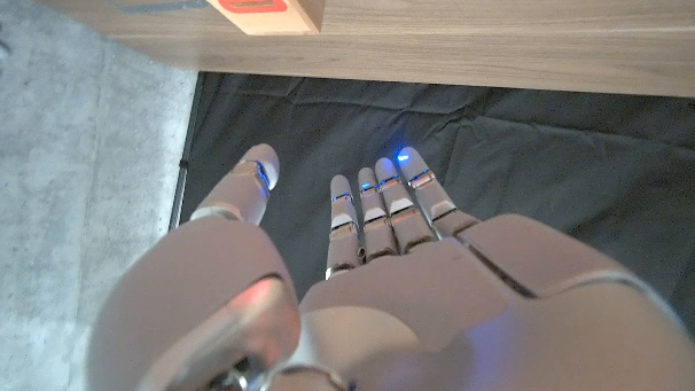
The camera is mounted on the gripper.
[request] Compute the norm of the vector from point (x=578, y=4) to point (x=101, y=106). Give it in centimeters. No need to be exact.
[reply] 95
[request] Which is at less depth: point (x=513, y=111) or point (x=116, y=47)?
[reply] point (x=513, y=111)
[request] Of point (x=255, y=62) and point (x=578, y=4), which one is farther from the camera?
[reply] point (x=255, y=62)
[request] Looking at this photo, what's the depth of point (x=246, y=107) (centimeters)? No need to be exact.
[reply] 70
